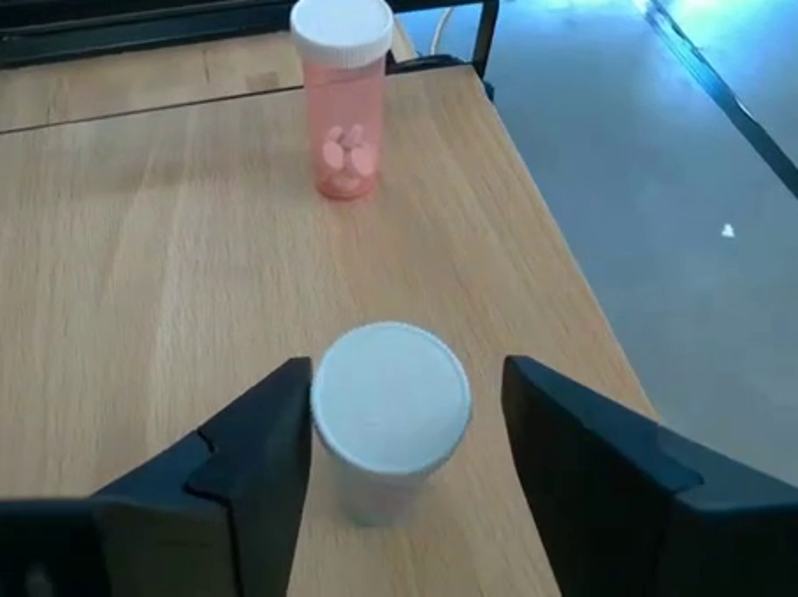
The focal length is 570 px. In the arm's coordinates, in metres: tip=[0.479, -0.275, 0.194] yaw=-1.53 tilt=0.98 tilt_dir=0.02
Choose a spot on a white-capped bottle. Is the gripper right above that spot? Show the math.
White-capped bottle: at (391, 415)
Where the gripper would land: (419, 377)
Gap right in the image: about -0.007 m
Gap up in the image: about -0.013 m
Image right, in the arm's axes = (cos(yaw), sin(yaw)) = (cos(-1.53), sin(-1.53)) = (0.041, -0.999)
Image up, in the arm's axes = (-sin(yaw), cos(yaw)) = (0.999, 0.041)
Move = gap right * image right + gap up * image up = -0.007 * (0.041, -0.999) + (-0.013) * (0.999, 0.041) = (-0.013, 0.006) m
New position = tip + move = (0.479, -0.275) + (-0.013, 0.006) = (0.466, -0.269) m
Distance to move = sqrt((-0.013)^2 + 0.006^2) = 0.014 m
Lined up (within 0.02 m)? 0.014 < 0.02, so yes
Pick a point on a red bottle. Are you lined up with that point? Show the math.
Red bottle: at (343, 92)
Where the gripper would land: (419, 377)
Gap right in the image: about -0.016 m
Gap up in the image: about 0.084 m
Image right, in the arm's axes = (cos(yaw), sin(yaw)) = (cos(-1.53), sin(-1.53)) = (0.041, -0.999)
Image up, in the arm's axes = (-sin(yaw), cos(yaw)) = (0.999, 0.041)
Move = gap right * image right + gap up * image up = -0.016 * (0.041, -0.999) + 0.084 * (0.999, 0.041) = (0.083, 0.019) m
New position = tip + move = (0.479, -0.275) + (0.083, 0.019) = (0.562, -0.256) m
Distance to move = sqrt(0.083^2 + 0.019^2) = 0.085 m
Lined up (within 0.02 m)? 0.085 >= 0.02, so no
